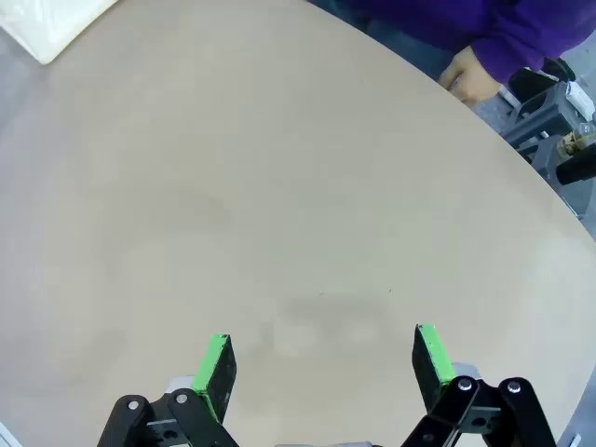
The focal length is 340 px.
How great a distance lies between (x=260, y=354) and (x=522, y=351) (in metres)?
0.254

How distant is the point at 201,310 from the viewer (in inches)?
9.73

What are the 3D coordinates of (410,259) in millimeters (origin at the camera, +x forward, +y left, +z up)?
(271, -90, -23)

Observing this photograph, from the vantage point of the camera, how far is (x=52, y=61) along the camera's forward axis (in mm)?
268

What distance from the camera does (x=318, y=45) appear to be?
299mm

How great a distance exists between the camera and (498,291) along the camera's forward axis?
0.277m

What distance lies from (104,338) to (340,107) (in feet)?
0.933

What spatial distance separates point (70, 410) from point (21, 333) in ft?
0.273

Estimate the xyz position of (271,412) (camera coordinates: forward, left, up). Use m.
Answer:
(0.239, 0.024, -0.142)

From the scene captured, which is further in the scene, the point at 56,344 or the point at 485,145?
the point at 485,145

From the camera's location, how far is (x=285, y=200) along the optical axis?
10.56 inches

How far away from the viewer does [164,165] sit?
262 mm

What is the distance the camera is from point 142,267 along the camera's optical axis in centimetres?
24.7

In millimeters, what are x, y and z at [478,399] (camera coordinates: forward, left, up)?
(84, -54, -51)

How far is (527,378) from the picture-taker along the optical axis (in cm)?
26.7

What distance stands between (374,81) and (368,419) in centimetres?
30.4

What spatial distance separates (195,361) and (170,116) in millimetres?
207

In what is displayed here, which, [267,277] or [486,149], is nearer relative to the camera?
[267,277]

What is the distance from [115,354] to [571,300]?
0.458 m

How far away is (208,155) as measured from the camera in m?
0.267

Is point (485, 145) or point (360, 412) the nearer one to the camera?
point (360, 412)
